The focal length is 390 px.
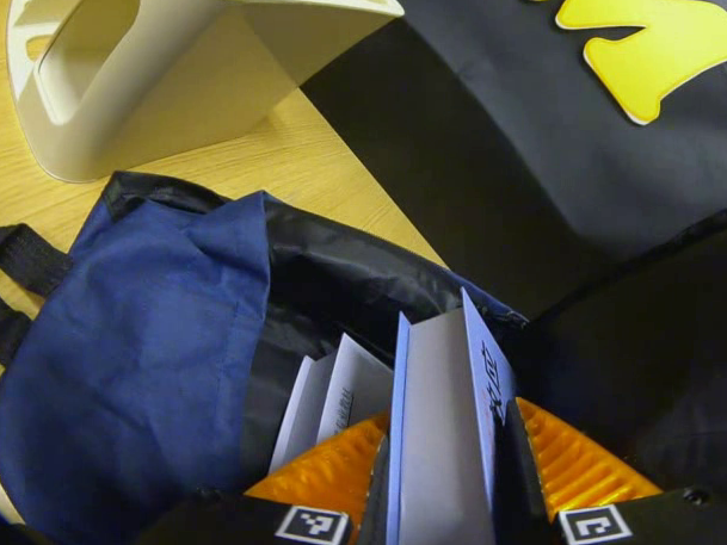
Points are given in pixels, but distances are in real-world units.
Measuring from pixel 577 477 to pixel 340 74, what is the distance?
512 mm

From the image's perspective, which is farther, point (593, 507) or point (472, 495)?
point (472, 495)

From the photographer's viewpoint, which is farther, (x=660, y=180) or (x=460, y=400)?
(x=660, y=180)

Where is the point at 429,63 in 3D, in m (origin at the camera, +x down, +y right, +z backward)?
(-0.292, 0.065, -0.397)

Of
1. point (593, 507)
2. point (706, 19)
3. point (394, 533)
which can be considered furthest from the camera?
point (706, 19)

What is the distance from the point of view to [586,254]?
1.393ft

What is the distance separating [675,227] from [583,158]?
16.9 centimetres

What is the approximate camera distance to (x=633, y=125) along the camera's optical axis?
345 millimetres

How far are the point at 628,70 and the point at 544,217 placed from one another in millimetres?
255

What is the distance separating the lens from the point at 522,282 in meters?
0.479

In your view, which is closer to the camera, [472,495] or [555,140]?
[472,495]

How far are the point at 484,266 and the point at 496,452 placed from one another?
0.416 meters

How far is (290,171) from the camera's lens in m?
0.364

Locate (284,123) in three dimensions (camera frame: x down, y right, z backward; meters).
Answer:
(-0.184, -0.097, -0.388)

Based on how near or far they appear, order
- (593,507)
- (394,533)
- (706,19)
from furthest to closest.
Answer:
(706,19), (394,533), (593,507)

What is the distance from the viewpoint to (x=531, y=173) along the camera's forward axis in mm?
414

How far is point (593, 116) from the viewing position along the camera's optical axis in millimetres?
360

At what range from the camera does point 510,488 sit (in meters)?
0.084

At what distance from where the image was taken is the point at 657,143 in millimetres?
341

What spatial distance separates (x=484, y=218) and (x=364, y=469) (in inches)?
16.58

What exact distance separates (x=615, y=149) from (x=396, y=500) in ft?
1.562

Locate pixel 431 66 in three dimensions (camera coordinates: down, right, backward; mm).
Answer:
(-289, 68, -397)

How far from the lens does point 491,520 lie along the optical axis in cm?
7.3
